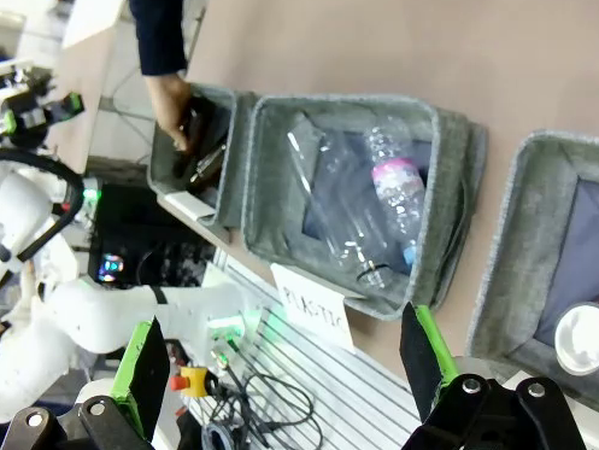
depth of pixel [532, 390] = 9.6 cm
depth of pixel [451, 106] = 49.1 cm
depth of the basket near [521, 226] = 36.9 cm
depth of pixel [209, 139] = 83.3 cm
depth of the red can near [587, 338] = 25.5 cm
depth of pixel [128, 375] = 11.2 cm
